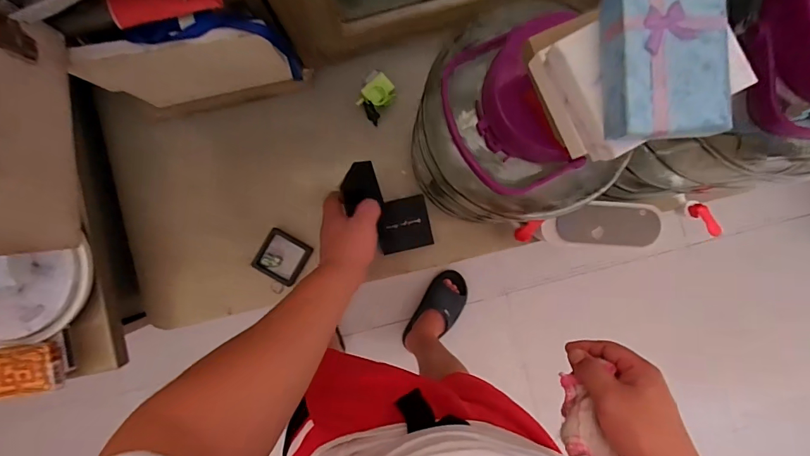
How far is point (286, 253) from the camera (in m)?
0.66
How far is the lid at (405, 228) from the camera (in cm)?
67.6
